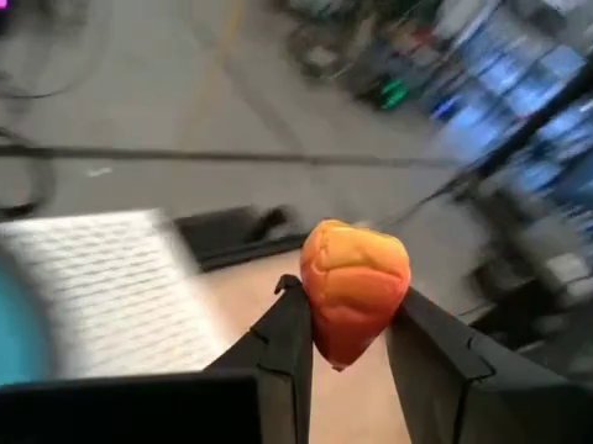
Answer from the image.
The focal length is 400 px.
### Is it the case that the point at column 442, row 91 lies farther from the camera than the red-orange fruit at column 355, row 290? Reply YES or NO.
YES

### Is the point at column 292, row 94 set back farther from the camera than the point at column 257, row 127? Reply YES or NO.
YES

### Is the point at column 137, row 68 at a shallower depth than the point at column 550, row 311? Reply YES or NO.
NO

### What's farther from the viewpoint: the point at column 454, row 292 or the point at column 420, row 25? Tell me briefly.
The point at column 420, row 25 is farther.

